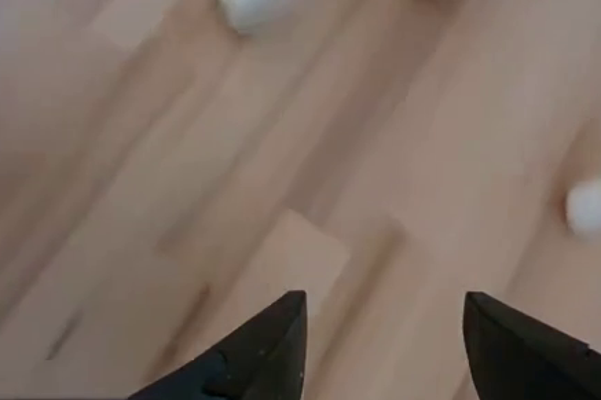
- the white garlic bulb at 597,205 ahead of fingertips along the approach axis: 17 cm.
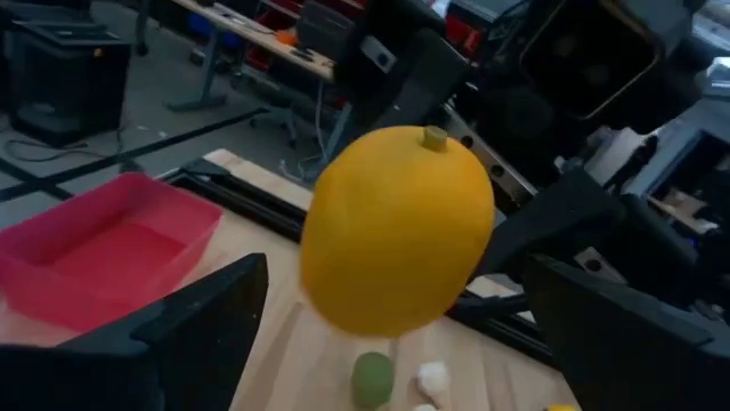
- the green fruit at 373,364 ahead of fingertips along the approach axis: 21 cm.
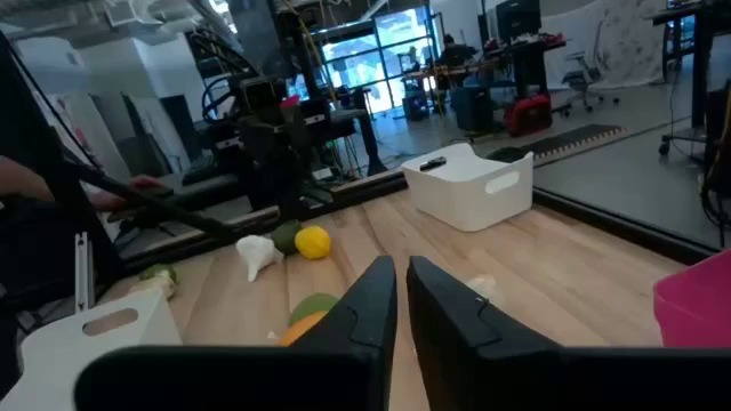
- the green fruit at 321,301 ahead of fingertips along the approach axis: 23 cm.
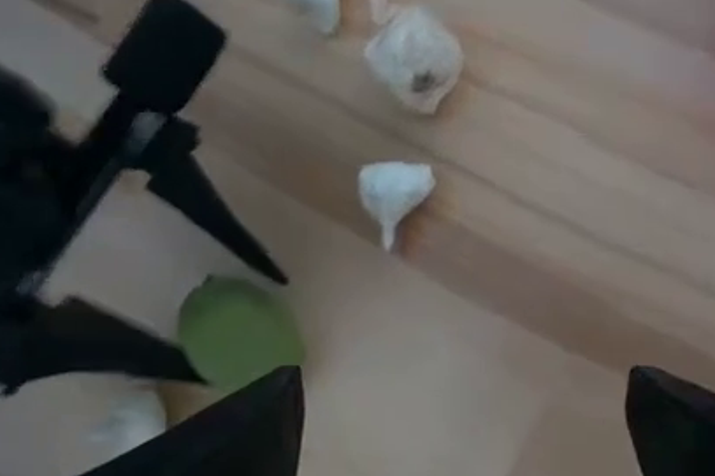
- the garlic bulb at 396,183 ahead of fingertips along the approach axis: 15 cm.
